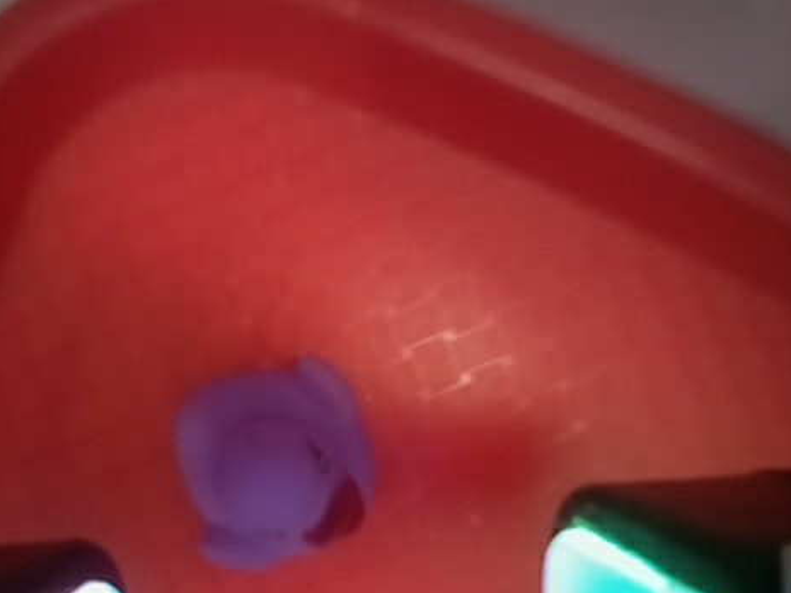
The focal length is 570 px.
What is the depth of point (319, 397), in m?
0.103
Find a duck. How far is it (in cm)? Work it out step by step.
Location: (277, 462)
Opposite edges: (252, 372), (302, 552)
Size in the image = √((302 - 252)² + (552 - 372)²) = 187 px
Actual size ≈ 3.5 cm
Distance from the camera = focal length × actual size / size in the image = 570 × 3.5 / 187 = 10.7 cm
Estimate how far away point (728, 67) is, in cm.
10.2
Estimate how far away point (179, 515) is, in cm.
10.5
